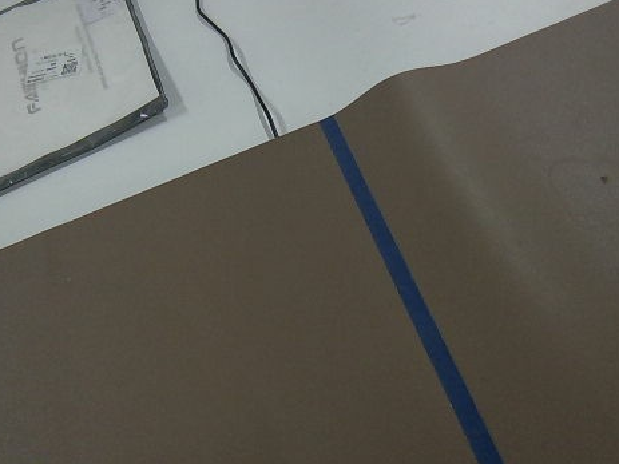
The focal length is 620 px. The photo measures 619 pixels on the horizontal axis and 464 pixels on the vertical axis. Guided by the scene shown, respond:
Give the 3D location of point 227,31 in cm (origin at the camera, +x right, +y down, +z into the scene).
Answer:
(-8.0, -19.8, 62.7)

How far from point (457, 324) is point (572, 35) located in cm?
20.8

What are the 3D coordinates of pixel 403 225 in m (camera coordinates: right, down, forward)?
(0.052, -0.004, 0.343)

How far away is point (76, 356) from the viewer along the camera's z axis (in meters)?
0.347

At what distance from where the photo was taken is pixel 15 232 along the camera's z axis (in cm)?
54.9

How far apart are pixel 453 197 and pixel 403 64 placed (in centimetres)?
24.3

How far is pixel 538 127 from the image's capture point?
35.7 cm

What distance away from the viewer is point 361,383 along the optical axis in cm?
30.2

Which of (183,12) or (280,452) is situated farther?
(183,12)

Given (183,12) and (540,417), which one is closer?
(540,417)

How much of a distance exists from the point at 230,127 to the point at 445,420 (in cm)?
35.5

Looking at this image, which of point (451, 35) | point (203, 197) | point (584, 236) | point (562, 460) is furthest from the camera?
point (451, 35)

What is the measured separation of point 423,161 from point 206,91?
294 millimetres

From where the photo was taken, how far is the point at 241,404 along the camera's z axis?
1.018 ft

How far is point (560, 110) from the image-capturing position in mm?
360

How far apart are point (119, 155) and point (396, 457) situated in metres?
0.398

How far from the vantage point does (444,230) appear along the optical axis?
335 millimetres

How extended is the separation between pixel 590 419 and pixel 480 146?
6.37 inches

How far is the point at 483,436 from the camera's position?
0.275 metres

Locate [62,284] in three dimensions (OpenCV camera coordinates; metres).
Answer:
(-0.147, 0.031, 0.375)

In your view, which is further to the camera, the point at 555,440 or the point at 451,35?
the point at 451,35

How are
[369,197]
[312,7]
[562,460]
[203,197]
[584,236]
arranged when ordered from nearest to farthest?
[562,460] → [584,236] → [369,197] → [203,197] → [312,7]

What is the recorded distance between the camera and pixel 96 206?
54.4 centimetres
